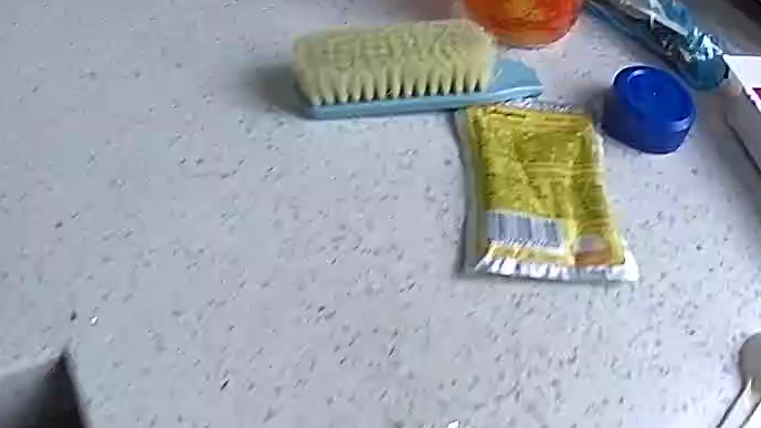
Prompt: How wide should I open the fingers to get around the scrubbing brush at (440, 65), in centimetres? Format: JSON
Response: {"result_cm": 3.7}

